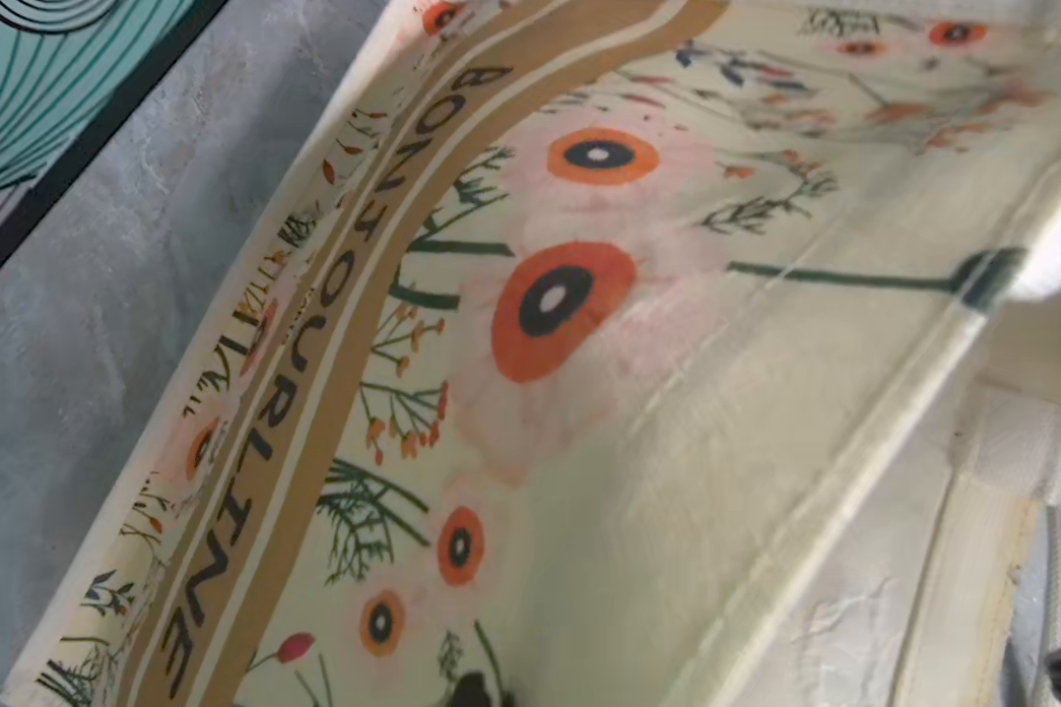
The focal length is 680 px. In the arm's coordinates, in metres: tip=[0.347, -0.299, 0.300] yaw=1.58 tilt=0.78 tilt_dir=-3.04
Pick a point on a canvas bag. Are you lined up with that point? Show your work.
Canvas bag: at (605, 303)
Spot straight below the gripper: (522, 691)
Gap right in the image ≈ 0.015 m
Gap up in the image ≈ 0.061 m
Image right, in the arm's axes = (cos(yaw), sin(yaw)) = (cos(1.58), sin(1.58)) = (-0.009, 1.000)
Image up, in the arm's axes = (-sin(yaw), cos(yaw)) = (-1.000, -0.009)
Move = gap right × image right + gap up × image up = 0.015 × (-0.009, 1.000) + 0.061 × (-1.000, -0.009) = (-0.061, 0.014) m
Goal = tip + move = (0.347, -0.299) + (-0.061, 0.014) = (0.286, -0.285) m
Distance to move = √((-0.061)² + 0.014²) = 0.063 m
Lined up (within 0.02 m)? 0.063 ≥ 0.02, so no
